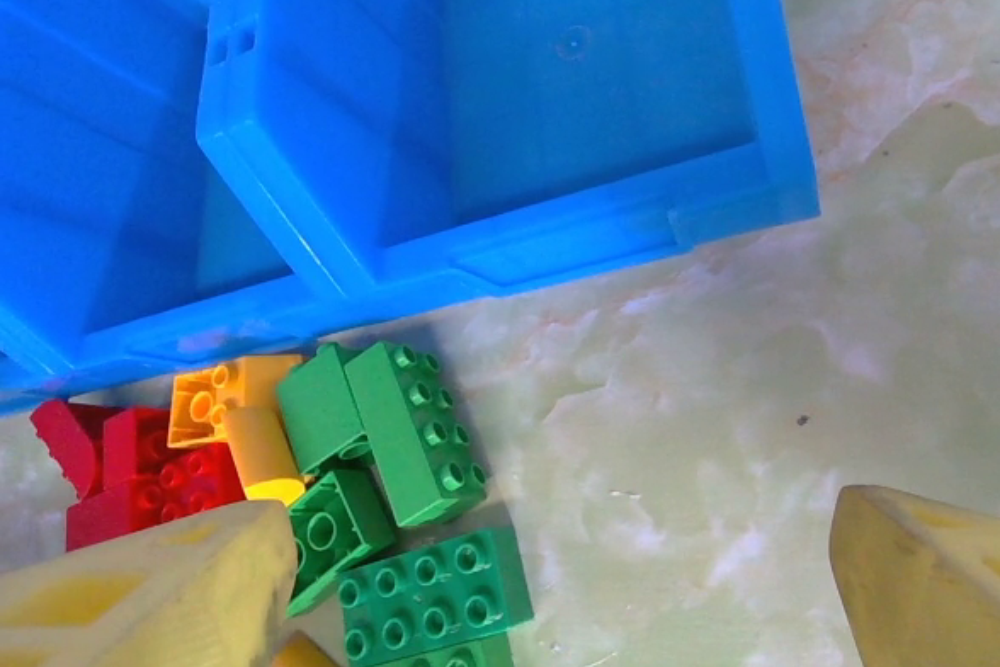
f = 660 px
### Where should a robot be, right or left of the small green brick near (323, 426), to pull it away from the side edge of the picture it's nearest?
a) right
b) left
a

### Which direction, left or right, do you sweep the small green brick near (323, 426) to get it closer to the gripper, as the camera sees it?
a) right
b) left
a

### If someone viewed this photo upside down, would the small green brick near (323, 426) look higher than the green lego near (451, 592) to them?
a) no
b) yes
a

